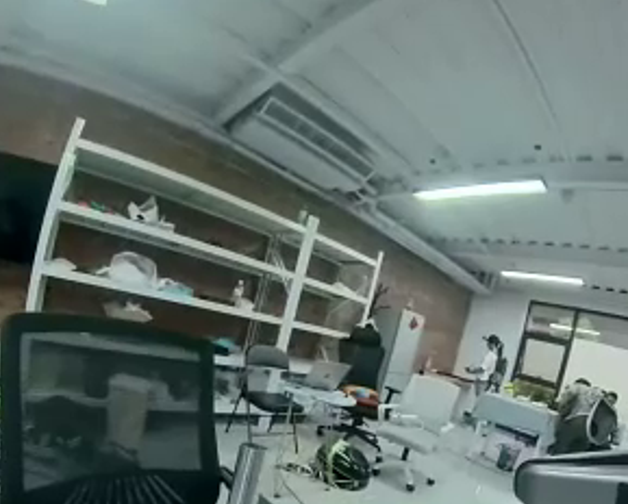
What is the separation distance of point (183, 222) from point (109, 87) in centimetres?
140.3

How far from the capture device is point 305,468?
2088mm

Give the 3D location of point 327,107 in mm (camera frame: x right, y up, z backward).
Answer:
(106, 1239, -2873)

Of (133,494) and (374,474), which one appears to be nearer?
(133,494)

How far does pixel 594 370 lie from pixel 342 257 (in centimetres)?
550.7

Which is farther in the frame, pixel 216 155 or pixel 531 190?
pixel 216 155

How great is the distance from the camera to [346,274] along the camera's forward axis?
14.230 feet

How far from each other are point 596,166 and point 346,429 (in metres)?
3.42

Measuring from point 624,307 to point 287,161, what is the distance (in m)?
6.34

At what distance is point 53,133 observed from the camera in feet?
8.09

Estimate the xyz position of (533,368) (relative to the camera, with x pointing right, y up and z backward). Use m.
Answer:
(4.598, -2.161, -5.779)

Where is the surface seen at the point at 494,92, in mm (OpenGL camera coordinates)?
(1288, 1243, -2297)

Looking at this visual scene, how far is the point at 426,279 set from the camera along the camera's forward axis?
568.4 centimetres

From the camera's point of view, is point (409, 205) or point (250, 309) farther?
point (409, 205)

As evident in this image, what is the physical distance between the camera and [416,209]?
4.81m

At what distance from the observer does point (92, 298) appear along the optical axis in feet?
8.13

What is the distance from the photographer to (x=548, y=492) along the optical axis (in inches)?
5.17

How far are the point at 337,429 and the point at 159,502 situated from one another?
9.540 ft

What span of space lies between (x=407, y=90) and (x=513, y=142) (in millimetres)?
1042

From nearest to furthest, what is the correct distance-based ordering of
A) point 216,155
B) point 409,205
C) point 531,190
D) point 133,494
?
point 133,494
point 531,190
point 216,155
point 409,205

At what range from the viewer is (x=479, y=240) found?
5.21m

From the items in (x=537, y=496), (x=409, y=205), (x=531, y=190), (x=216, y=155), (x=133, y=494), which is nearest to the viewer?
(x=537, y=496)

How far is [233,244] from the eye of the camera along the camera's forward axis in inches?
135.17
